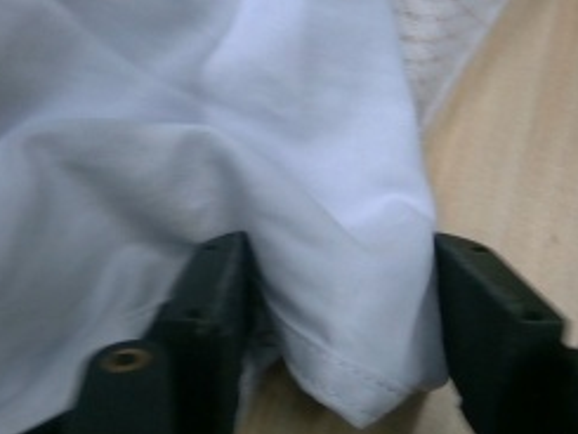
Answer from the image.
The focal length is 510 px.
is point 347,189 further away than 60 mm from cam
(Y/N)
Y
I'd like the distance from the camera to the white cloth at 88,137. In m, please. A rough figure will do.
About 0.10 m
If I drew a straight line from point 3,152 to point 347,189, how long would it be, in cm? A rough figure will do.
About 7 cm
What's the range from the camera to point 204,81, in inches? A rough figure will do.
About 4 in
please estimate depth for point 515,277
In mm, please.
About 79 mm
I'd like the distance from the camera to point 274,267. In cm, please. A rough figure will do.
About 9 cm
